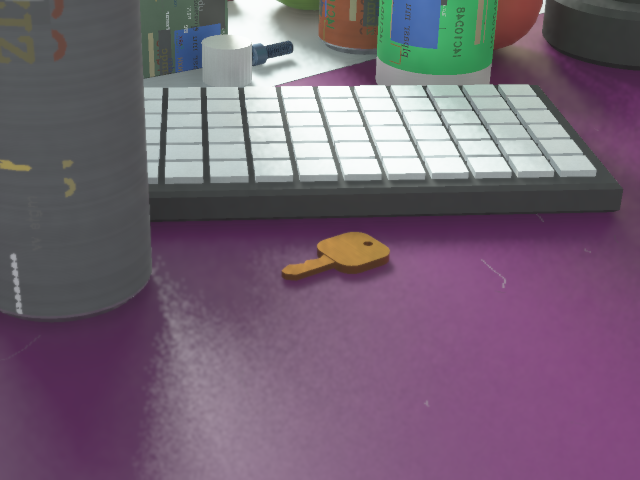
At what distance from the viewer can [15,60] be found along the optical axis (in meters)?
0.348

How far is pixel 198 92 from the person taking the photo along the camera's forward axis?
56.1 cm

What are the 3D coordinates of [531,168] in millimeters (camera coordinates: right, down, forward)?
(92, -31, 487)

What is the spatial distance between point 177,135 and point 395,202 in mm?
108

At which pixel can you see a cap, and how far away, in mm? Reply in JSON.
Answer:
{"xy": [226, 61], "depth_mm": 610}

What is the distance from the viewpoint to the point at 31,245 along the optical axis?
0.378m

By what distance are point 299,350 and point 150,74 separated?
11.37 inches

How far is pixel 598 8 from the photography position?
0.659 meters

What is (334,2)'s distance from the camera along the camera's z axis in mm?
664

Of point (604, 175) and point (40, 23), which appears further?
point (604, 175)

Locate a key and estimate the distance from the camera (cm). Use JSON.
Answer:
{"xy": [342, 256], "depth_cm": 43.9}

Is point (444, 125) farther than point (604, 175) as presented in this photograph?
Yes

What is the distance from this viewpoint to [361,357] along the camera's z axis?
383 mm

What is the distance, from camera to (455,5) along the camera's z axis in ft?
1.920

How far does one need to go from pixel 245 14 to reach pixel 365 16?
0.116 metres

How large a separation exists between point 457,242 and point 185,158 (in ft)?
0.406

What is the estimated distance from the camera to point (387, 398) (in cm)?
36.2

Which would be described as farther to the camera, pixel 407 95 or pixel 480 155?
pixel 407 95

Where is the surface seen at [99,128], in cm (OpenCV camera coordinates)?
(-7.3, -3.7, 36.8)
